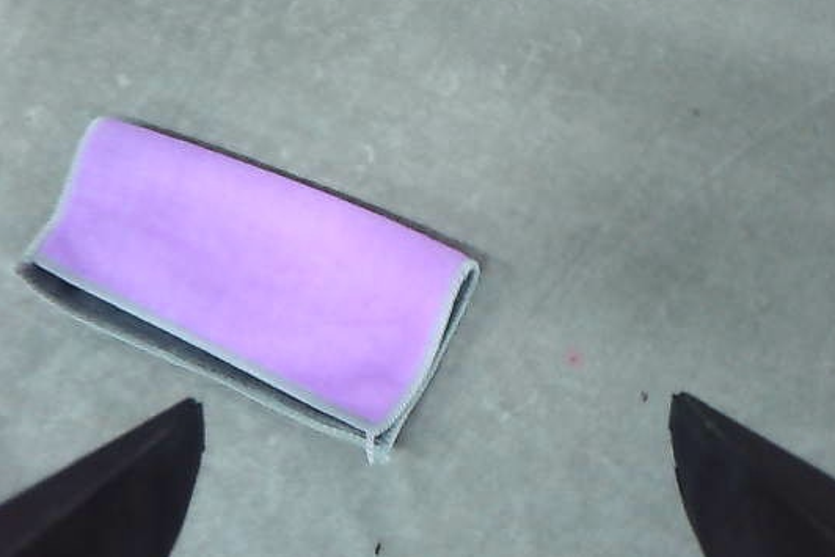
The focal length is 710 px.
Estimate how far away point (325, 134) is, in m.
0.413
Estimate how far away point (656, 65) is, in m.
0.383
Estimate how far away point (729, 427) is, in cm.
11.1
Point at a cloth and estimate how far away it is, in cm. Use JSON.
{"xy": [261, 270], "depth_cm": 39.4}
